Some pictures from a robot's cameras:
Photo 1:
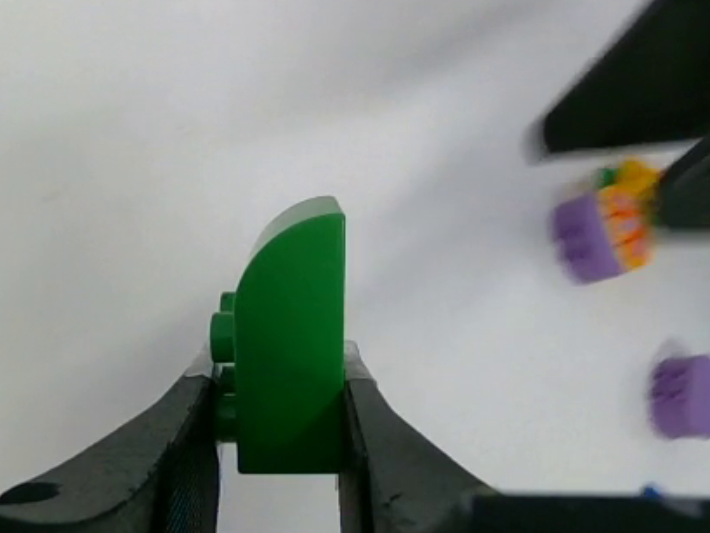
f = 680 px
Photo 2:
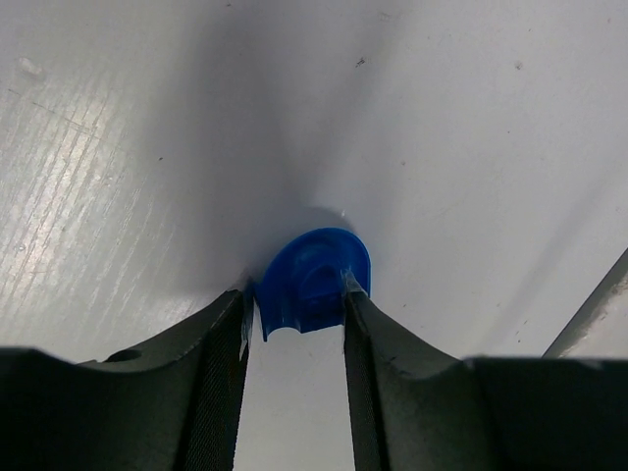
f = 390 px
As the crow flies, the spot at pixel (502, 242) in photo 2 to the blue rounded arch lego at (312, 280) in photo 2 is 9.9 cm.
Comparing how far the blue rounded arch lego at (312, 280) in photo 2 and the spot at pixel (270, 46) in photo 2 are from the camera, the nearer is the spot at pixel (270, 46) in photo 2.
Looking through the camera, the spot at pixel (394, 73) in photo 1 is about 46.4 cm away.
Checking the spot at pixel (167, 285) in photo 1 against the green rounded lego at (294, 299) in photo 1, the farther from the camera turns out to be the spot at pixel (167, 285) in photo 1.
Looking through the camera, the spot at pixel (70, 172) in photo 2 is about 11.8 cm away.
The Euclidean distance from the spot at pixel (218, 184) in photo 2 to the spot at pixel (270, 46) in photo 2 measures 4.8 cm.
